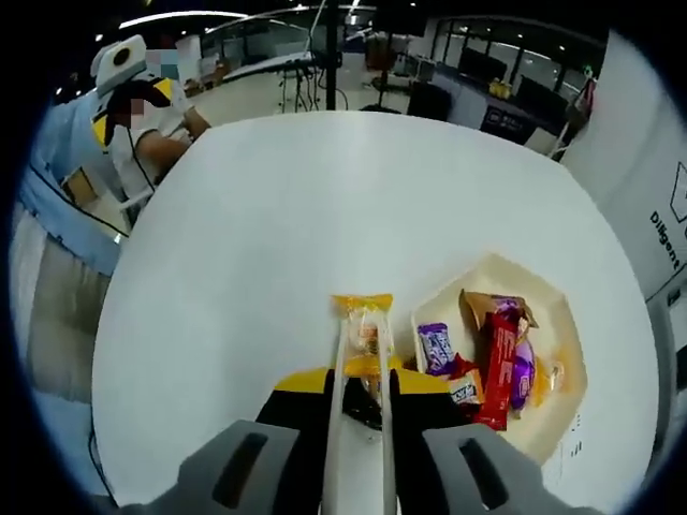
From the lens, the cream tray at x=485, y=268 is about 0.20 m away.
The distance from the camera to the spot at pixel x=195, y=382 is 0.14 m.
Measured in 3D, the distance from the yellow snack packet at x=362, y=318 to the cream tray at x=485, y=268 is 0.13 m.
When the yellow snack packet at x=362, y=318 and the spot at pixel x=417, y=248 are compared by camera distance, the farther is the spot at pixel x=417, y=248.
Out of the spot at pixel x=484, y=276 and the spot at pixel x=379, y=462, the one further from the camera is the spot at pixel x=484, y=276.
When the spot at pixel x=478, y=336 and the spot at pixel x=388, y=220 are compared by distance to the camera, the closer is the spot at pixel x=478, y=336.
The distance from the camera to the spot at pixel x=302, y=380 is 0.09 m.
